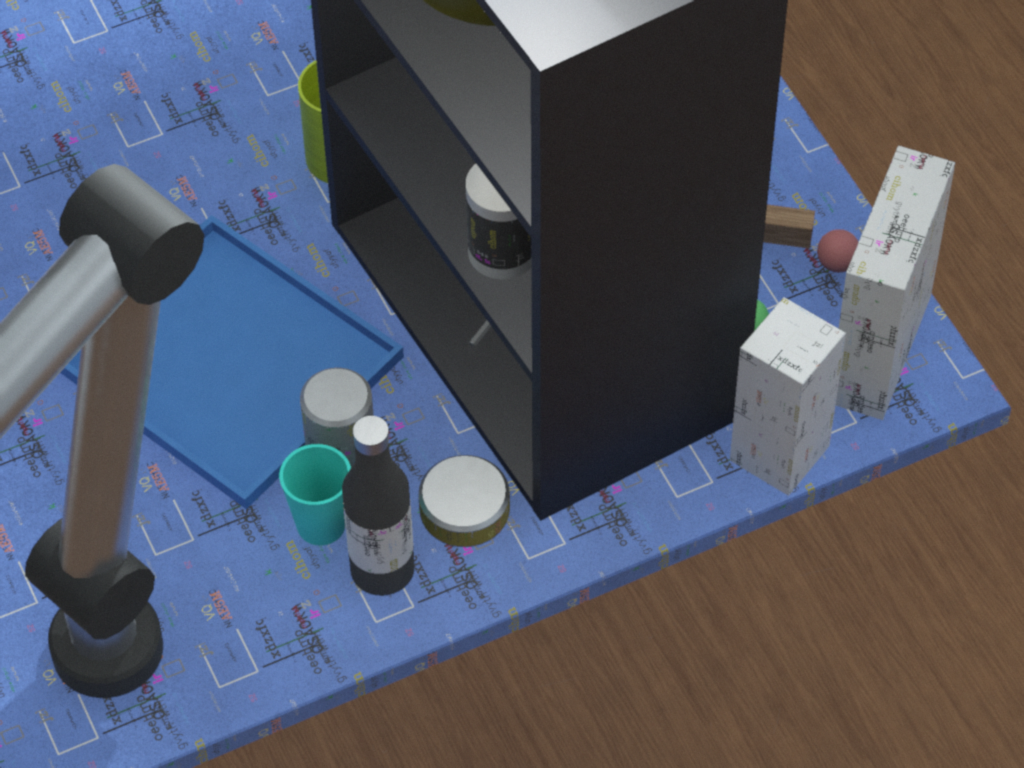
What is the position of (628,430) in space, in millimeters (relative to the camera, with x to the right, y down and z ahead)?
(107, 43, 2760)

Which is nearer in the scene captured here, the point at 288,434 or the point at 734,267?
the point at 734,267

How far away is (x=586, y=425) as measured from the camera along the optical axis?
2710 mm

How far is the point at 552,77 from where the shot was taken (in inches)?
89.75

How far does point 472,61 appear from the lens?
8.357ft

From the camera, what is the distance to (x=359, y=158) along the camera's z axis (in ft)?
9.563

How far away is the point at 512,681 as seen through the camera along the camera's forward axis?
11.403 ft

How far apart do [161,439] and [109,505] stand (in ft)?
1.074

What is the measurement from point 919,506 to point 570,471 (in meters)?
0.956

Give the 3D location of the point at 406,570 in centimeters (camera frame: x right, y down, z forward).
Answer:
(-9.7, 17.1, 274.0)

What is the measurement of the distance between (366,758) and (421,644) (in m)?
0.726

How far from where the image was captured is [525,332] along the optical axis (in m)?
2.645

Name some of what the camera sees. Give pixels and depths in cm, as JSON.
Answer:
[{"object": "cup", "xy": [316, 492], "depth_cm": 279.3}]

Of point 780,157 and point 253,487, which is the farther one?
point 780,157

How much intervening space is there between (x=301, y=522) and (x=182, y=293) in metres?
0.320

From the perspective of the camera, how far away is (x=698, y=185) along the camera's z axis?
250.8 centimetres

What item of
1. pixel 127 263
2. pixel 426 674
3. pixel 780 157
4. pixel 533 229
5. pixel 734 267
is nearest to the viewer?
pixel 127 263

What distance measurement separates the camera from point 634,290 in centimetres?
257.9
